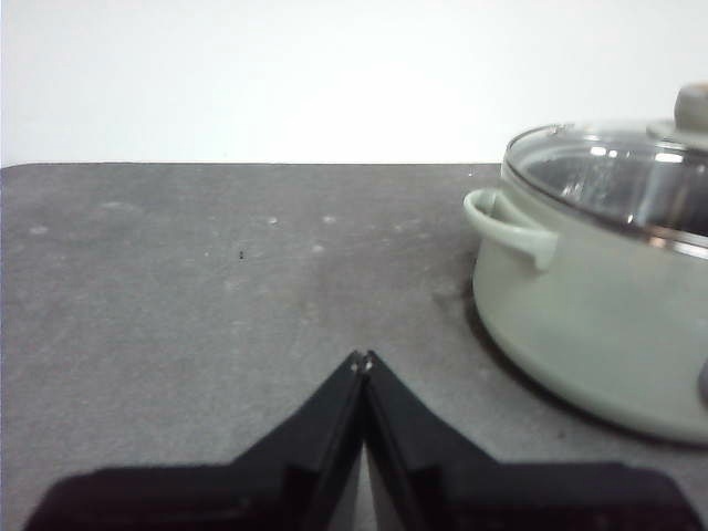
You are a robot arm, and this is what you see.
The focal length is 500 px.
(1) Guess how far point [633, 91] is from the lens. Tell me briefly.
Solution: Roughly 772 mm.
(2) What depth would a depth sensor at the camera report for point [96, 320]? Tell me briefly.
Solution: Estimated at 400 mm.
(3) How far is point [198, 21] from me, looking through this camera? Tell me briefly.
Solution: Depth: 649 mm.
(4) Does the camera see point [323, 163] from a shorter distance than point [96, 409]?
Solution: Nope.
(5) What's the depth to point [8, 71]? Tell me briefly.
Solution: Depth: 645 mm.
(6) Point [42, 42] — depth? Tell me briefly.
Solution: Looks like 636 mm.
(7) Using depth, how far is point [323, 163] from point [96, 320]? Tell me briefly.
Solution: Roughly 442 mm in a straight line.
